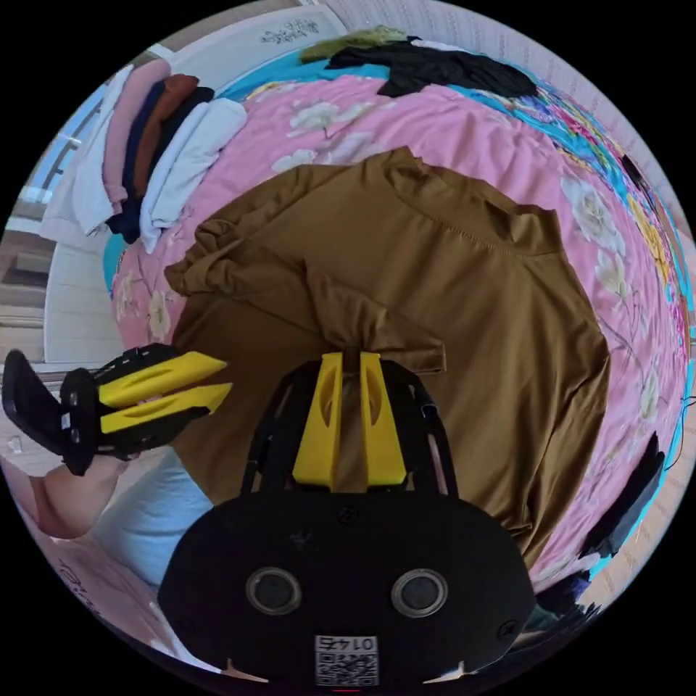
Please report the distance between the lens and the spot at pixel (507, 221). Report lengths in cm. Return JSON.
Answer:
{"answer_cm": 12.5}
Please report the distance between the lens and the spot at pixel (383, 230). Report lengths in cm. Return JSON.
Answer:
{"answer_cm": 16.1}
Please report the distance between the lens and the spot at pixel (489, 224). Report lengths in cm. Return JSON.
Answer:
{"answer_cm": 13.4}
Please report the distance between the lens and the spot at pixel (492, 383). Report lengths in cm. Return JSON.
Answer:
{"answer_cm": 12.8}
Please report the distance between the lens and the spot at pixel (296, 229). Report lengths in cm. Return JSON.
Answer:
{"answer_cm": 18.1}
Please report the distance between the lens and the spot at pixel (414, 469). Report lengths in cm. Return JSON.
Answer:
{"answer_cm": 6.0}
